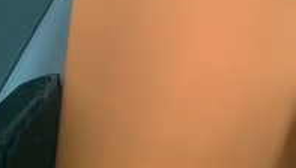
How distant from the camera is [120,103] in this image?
0.277ft

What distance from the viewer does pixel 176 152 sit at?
80mm

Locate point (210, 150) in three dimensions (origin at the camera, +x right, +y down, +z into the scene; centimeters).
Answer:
(1.6, 1.6, 8.0)

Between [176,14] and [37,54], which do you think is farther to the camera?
[37,54]

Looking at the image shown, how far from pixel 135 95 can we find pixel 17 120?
3.0cm

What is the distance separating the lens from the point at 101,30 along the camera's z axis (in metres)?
0.091

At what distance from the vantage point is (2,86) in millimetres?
161

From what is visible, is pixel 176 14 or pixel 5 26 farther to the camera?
pixel 5 26

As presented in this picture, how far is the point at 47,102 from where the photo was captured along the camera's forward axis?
79 mm

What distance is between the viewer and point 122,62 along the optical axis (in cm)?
8.8

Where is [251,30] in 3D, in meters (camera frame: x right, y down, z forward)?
(0.029, -0.015, 0.089)

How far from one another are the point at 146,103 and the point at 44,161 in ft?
0.092

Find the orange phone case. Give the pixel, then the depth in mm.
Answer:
[185, 66], 87 mm

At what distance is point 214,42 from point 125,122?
32mm

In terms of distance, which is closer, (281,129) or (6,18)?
(281,129)

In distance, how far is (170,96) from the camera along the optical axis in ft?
0.277

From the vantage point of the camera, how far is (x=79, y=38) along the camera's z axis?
3.58 inches

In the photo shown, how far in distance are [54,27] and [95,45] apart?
0.298 ft
